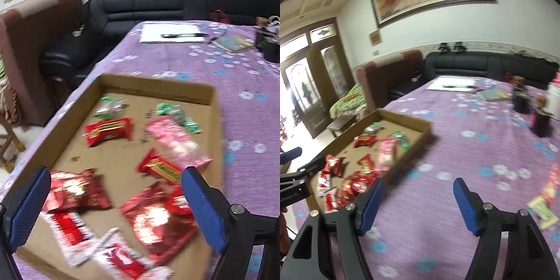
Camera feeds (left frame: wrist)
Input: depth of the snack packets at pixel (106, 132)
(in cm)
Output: The snack packets at pixel (106, 132) sits about 26.1 cm away.
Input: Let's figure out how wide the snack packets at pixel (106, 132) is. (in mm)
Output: Around 27 mm across.
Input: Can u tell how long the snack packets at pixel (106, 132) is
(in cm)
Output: I'd put the snack packets at pixel (106, 132) at 7.0 cm.
